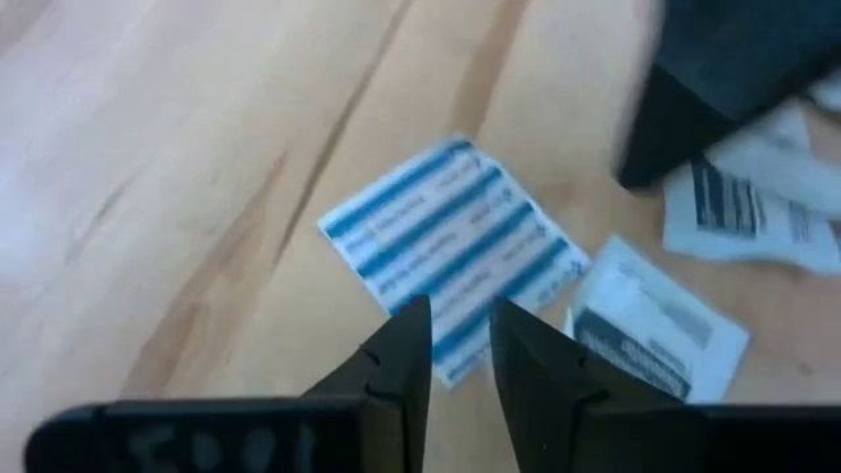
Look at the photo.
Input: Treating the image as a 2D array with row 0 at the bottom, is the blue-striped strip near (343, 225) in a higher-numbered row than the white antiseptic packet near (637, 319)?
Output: yes
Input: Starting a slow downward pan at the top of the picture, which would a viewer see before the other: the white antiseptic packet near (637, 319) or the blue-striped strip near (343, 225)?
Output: the blue-striped strip
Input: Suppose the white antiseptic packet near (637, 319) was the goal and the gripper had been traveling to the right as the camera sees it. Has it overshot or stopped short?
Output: stopped short
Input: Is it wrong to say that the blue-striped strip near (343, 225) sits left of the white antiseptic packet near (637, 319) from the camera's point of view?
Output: no
